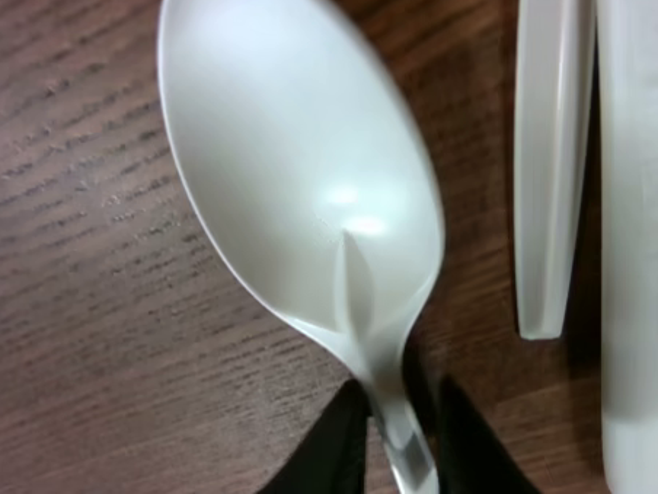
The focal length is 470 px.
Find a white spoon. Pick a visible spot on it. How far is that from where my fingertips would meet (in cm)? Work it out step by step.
Where the fingertips would meet: at (399, 403), depth ~ 9.5 cm
White spoon: at (299, 152), depth ~ 7.7 cm
Forward = object depth - fingertip depth = 7.7 - 9.5 = -1.8 cm
Right of the fingertips ~ -1.6 cm
Down from the fingertips ~ -4.8 cm
Total distance = sqrt(forward**2 + right**2 + down**2) = sqrt((-1.8)**2 + (-1.6)**2 + (-4.8)**2) = 5.4 cm
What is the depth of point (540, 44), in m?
0.070
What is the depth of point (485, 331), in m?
0.090
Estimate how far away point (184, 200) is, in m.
0.085
